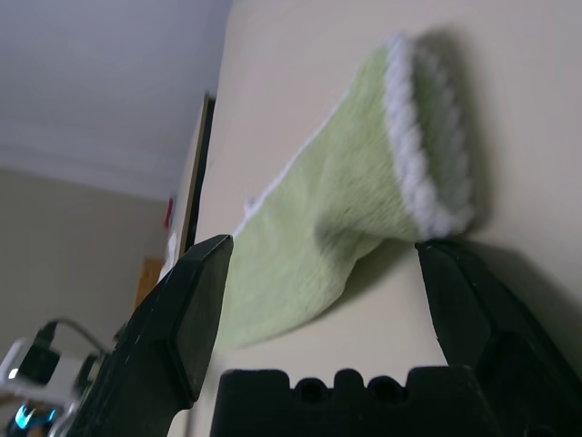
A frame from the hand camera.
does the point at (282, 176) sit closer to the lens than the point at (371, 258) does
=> no
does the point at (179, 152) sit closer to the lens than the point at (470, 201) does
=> no
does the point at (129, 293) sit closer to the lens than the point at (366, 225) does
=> no
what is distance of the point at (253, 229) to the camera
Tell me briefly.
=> The depth is 31.3 cm.
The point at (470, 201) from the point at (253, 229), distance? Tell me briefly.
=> About 21.7 cm, straight-line.
